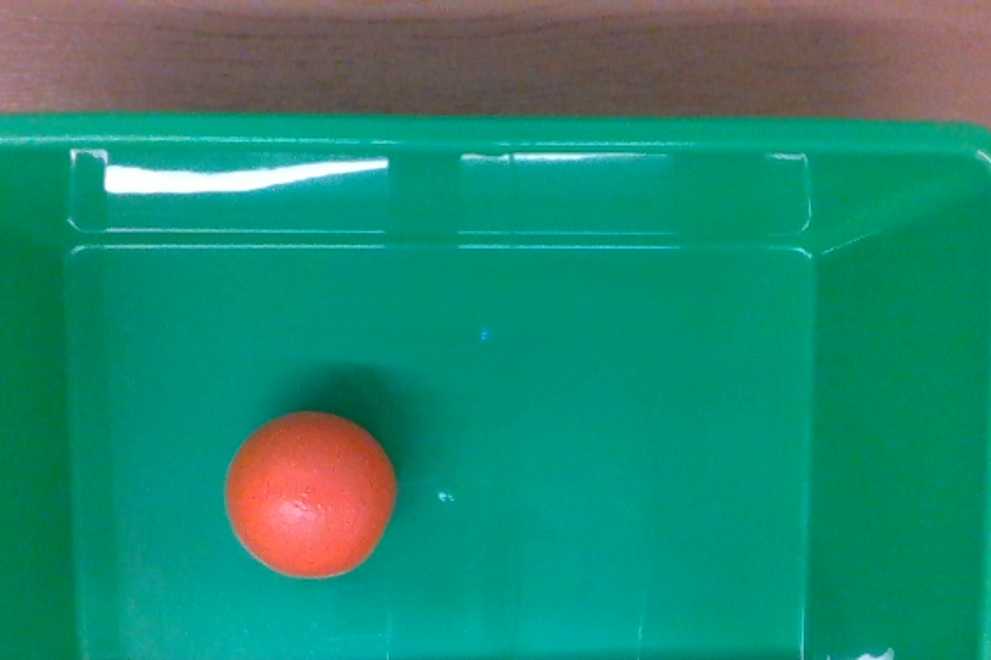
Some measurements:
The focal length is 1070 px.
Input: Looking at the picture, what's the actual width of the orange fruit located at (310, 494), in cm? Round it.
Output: 7 cm
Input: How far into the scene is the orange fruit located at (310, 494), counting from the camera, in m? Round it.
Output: 0.44 m
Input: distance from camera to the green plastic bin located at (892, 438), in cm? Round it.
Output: 44 cm
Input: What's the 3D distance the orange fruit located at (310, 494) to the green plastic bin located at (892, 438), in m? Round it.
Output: 0.24 m
